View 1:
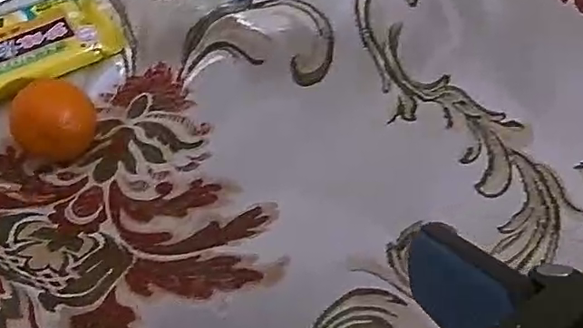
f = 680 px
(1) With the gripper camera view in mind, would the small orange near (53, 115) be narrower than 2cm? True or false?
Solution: false
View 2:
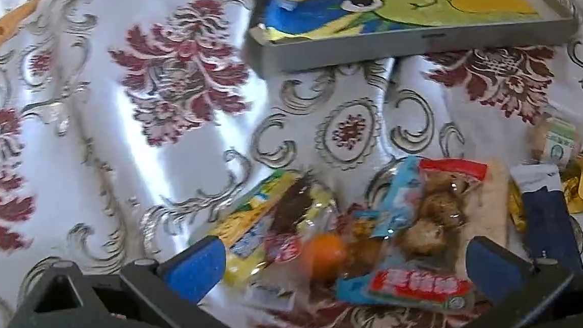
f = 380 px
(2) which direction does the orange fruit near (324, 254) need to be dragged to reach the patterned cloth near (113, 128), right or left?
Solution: left
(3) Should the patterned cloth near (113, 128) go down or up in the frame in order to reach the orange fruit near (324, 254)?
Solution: down
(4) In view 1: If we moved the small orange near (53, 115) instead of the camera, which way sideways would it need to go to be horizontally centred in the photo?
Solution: right
